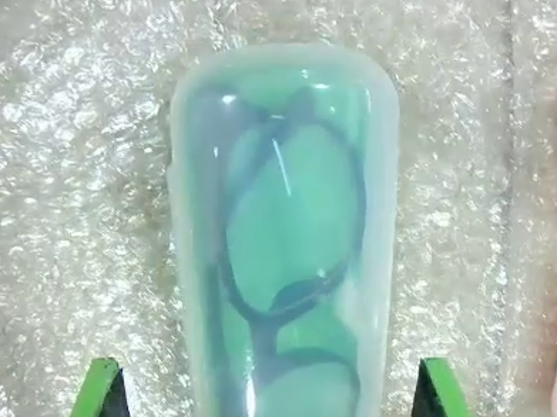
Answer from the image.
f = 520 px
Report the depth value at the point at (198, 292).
~147 millimeters
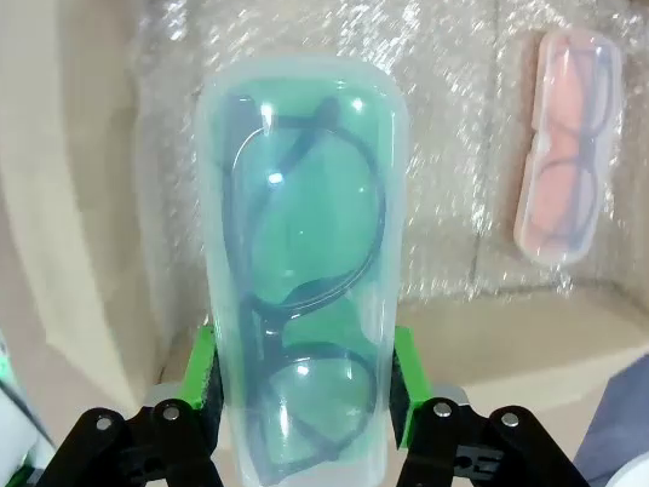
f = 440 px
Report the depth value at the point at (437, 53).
~244 millimeters
